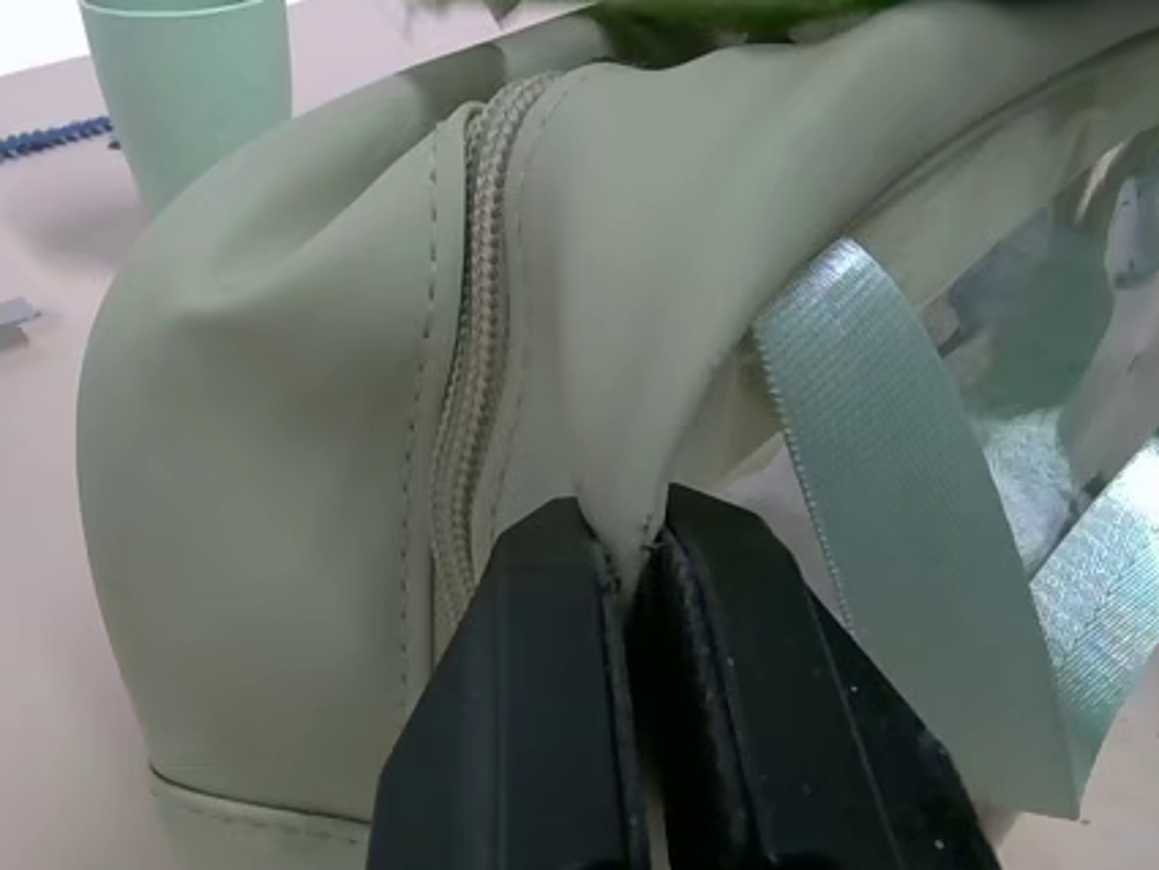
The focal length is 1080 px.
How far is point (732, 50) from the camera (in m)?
0.119
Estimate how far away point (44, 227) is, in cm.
46.4
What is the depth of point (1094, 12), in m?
0.127
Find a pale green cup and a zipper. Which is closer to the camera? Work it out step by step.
Pale green cup: at (192, 61), depth ≈ 36.1 cm
Zipper: at (478, 366), depth ≈ 11.5 cm
Comparison: 11.5 < 36.1
Closer: zipper
